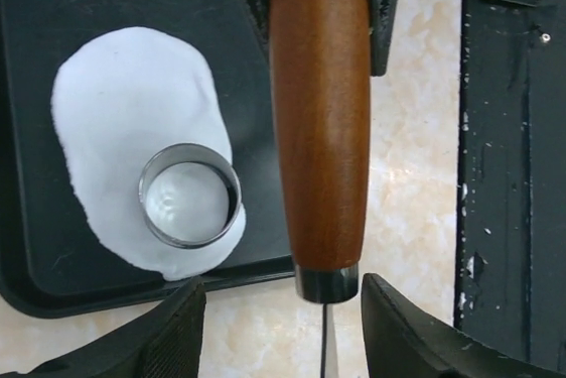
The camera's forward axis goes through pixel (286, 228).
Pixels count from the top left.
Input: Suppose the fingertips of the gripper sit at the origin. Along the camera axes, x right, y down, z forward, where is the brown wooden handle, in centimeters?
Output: (0.7, -6.8, -5.1)
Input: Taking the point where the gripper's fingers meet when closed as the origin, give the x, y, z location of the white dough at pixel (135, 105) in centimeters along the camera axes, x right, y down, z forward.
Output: (-11.4, -11.3, 18.0)
